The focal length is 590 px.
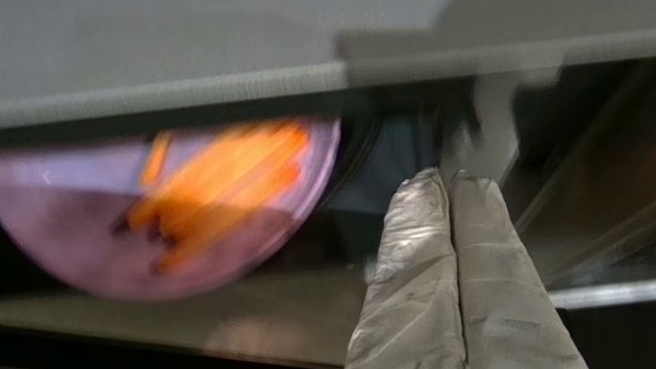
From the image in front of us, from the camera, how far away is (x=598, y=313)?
1.154ft

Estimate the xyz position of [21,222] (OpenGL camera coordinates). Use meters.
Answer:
(-0.170, -0.022, -0.343)

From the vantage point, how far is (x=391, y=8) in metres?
0.123

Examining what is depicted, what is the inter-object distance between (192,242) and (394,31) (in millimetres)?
242

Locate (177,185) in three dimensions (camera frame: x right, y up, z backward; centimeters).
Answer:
(-8.5, -0.2, -34.6)

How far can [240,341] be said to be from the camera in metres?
0.386

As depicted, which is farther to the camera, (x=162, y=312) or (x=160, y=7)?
(x=162, y=312)

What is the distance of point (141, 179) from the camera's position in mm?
349

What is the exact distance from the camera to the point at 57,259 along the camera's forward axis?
1.110ft

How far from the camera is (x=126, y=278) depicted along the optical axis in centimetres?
33.6

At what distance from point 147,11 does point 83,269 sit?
246mm

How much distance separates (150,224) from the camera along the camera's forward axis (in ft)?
1.130

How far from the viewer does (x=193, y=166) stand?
0.346 m

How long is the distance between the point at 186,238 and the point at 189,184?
3.0 cm

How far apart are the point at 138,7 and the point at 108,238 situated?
24.1 cm

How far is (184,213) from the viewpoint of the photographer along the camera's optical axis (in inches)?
13.48

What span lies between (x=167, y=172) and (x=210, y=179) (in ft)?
0.085

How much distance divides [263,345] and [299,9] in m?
0.297

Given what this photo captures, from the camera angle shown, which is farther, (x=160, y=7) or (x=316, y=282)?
(x=316, y=282)

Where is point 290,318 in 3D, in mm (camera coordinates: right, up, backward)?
(-24, -89, -384)
